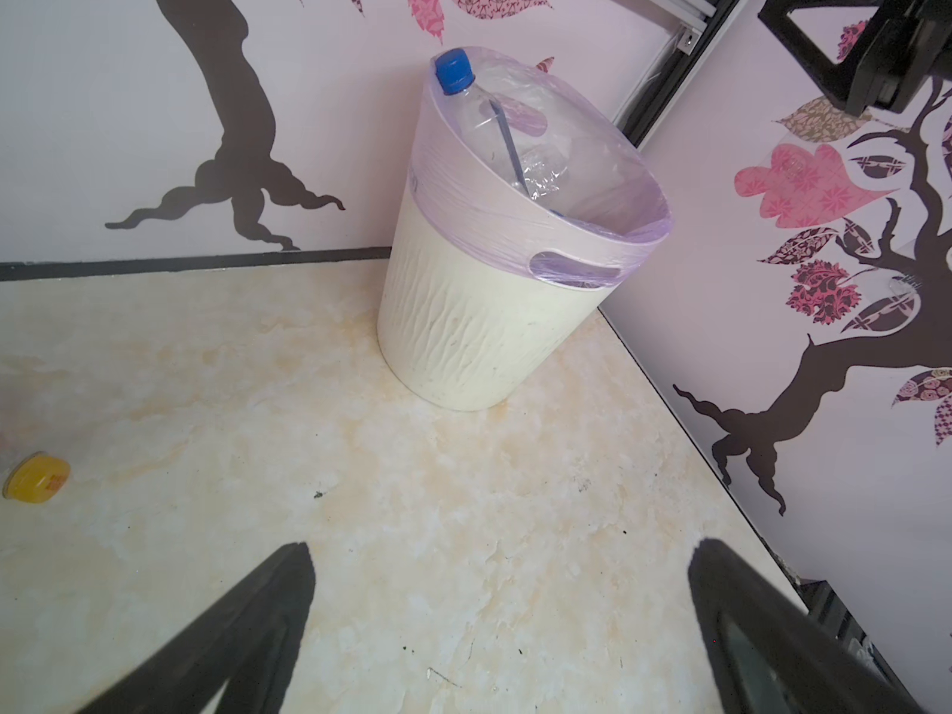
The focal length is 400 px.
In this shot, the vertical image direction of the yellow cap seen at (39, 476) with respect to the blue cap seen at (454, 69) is down.
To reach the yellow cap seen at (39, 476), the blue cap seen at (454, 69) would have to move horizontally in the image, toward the left.
